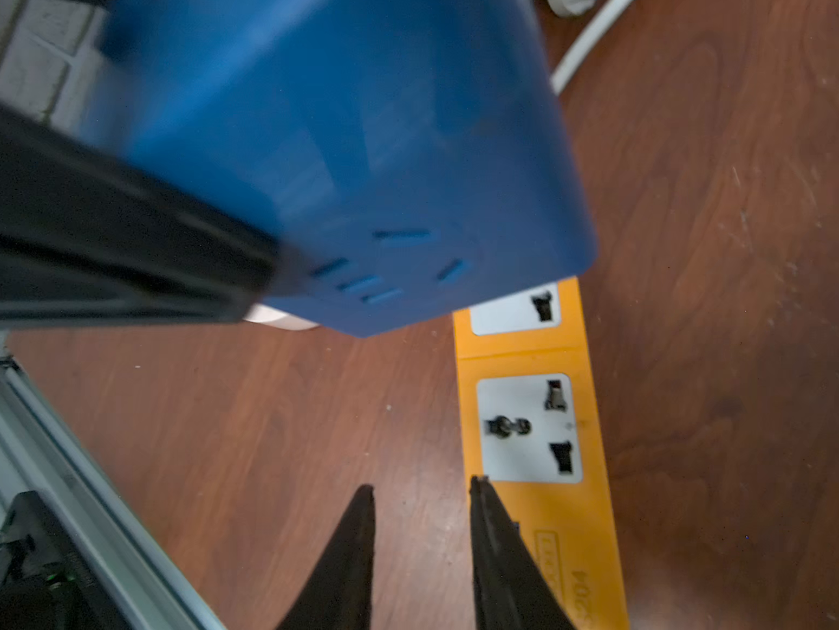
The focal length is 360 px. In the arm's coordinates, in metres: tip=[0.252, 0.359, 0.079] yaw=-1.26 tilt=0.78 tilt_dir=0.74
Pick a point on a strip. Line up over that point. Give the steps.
Strip: pixel (534, 429)
Going straight down, the gripper lands at: (472, 478)
Error right in the picture ≈ 0.022 m
Error up in the picture ≈ 0.016 m
Picture right, in the arm's axes = (cos(yaw), sin(yaw)) = (cos(-1.26), sin(-1.26)) = (0.306, -0.952)
Picture up, in the arm's axes = (-sin(yaw), cos(yaw)) = (0.952, 0.306)
Move = error right × picture right + error up × picture up = 0.022 × (0.306, -0.952) + 0.016 × (0.952, 0.306) = (0.022, -0.016) m
Target = tip + move = (0.252, 0.359) + (0.022, -0.016) = (0.274, 0.343) m
Distance to move = √(0.022² + (-0.016)²) = 0.027 m
Already lined up (within 0.02 m)? 0.027 ≥ 0.02, so no
